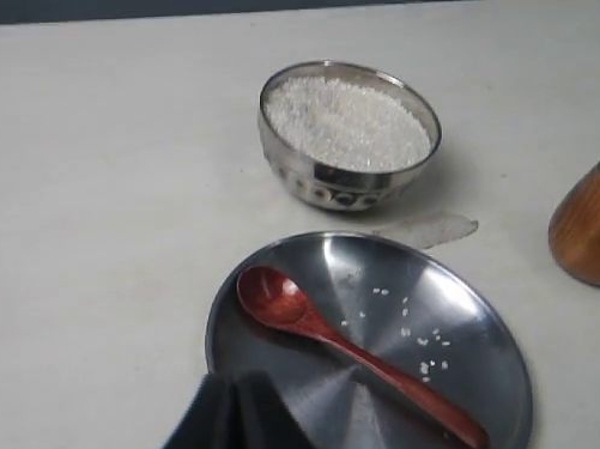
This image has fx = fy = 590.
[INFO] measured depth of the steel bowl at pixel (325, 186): 16.7 in
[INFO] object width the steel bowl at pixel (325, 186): 5.3 in
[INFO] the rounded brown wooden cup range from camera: 17.0 in
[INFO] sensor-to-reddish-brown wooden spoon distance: 15.6 in
